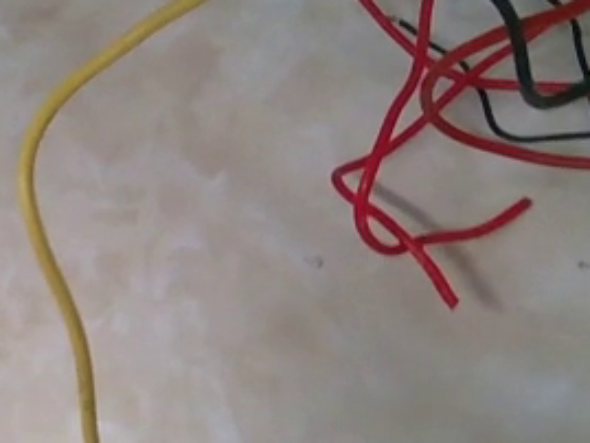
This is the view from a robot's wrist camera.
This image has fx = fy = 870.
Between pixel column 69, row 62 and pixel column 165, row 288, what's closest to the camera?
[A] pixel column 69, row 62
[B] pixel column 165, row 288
[B] pixel column 165, row 288

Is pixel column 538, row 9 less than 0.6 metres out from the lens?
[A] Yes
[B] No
[A] Yes

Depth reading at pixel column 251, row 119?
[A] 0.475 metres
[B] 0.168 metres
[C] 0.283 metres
[C] 0.283 metres

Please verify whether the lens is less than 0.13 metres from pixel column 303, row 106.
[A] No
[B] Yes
[A] No

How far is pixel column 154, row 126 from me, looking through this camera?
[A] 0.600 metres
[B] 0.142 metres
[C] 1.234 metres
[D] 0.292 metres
[D] 0.292 metres

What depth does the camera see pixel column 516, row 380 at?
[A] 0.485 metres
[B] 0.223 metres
[B] 0.223 metres

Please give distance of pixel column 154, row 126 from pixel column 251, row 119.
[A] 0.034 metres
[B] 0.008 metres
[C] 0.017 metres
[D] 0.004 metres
[A] 0.034 metres

